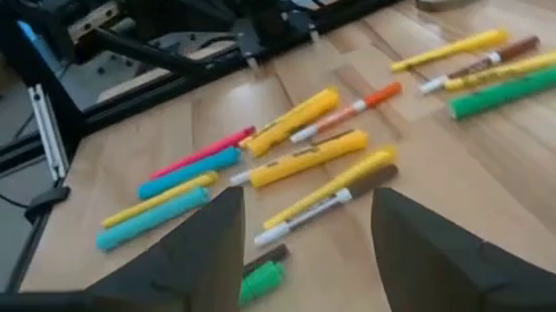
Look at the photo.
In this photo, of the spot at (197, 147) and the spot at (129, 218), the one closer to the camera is the spot at (129, 218).
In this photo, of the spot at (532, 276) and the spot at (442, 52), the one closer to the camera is the spot at (532, 276).
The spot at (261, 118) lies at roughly 53.7 cm from the camera.
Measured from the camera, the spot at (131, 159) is 57.3 cm away.
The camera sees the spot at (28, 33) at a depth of 60.7 cm.
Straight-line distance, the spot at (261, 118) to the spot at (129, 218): 19.5 cm.
